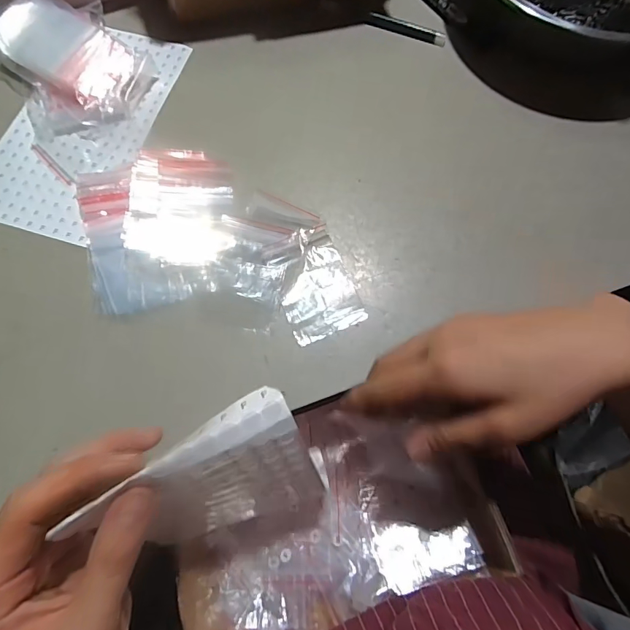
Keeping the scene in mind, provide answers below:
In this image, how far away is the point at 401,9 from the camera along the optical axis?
0.427m

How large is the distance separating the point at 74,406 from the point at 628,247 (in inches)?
18.83

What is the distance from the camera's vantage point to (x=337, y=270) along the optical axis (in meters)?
0.336

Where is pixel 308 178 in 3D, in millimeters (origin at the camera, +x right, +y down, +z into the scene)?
(-5, -124, 358)

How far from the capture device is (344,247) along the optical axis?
0.342m

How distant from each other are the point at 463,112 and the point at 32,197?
41.0cm

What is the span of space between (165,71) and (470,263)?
13.82 inches

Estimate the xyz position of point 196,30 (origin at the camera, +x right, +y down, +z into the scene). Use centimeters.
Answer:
(-12.8, -30.8, 42.1)

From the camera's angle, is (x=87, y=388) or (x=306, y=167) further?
(x=306, y=167)

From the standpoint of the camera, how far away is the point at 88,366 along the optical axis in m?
0.316

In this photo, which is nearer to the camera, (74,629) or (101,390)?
(74,629)

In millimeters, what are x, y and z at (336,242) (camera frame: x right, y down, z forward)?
(19, -63, 342)

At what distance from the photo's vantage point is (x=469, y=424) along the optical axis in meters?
0.234

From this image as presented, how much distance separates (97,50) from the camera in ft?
1.191

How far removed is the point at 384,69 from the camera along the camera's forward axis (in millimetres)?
404

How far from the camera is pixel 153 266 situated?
32.9cm

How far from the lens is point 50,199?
0.357 meters

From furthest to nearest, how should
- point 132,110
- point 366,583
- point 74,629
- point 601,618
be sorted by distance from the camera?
point 132,110 > point 366,583 > point 601,618 > point 74,629

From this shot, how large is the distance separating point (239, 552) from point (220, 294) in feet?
0.760

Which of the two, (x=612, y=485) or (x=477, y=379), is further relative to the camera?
(x=612, y=485)

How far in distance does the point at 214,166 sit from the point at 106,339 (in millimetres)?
168

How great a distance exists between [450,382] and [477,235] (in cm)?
18.5

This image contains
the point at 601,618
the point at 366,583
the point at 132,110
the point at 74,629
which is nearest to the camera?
the point at 74,629
